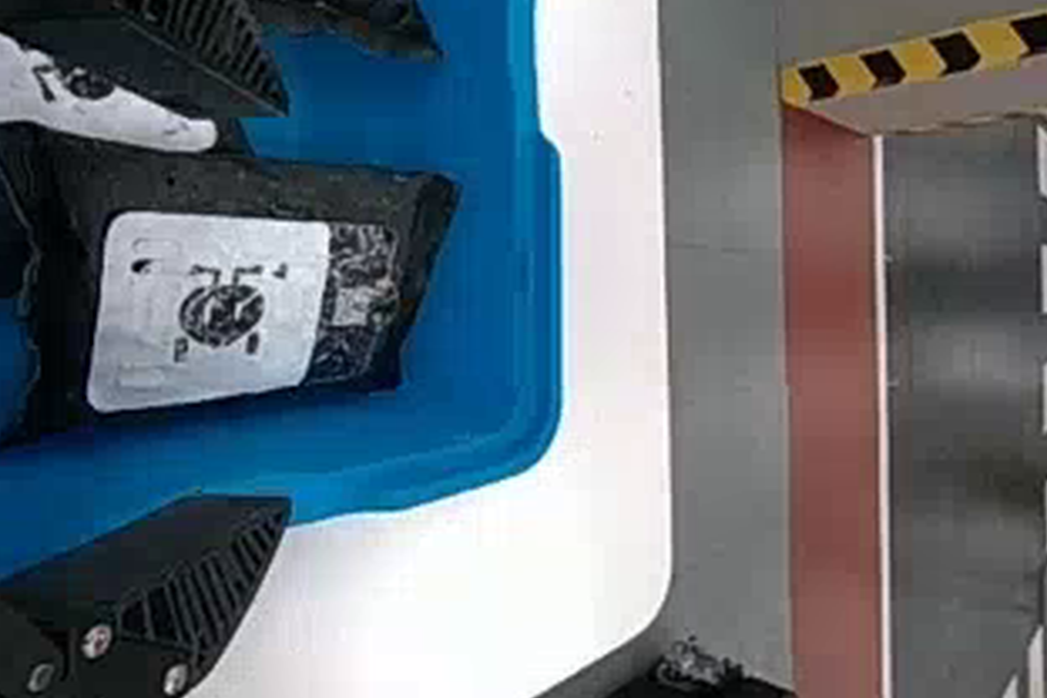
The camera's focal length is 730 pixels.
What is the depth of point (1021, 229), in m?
4.849
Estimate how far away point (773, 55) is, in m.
2.205
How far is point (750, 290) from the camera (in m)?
2.055
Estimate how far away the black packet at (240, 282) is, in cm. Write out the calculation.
Physical size ~ 12.3 cm
Edges: (30, 285), (429, 280)
Size in the image = sqrt((429 - 30)**2 + (285 - 280)**2) = 399 px
Distance = focal length * physical size / size in the image = 730 * 12.3 / 399 = 22.5 cm
